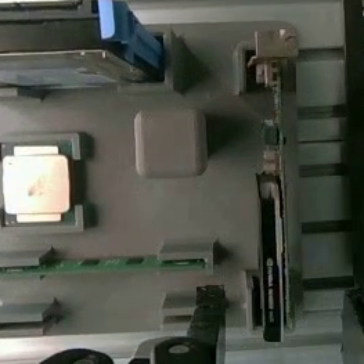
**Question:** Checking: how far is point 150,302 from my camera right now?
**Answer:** 38.7 centimetres.

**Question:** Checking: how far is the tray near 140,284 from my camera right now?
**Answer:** 38.6 centimetres.

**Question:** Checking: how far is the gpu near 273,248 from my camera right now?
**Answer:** 29.7 centimetres.

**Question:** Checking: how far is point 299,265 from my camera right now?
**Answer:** 37.1 centimetres.

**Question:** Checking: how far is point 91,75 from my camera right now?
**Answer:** 29.9 centimetres.

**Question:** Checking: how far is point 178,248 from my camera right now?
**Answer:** 37.1 centimetres.

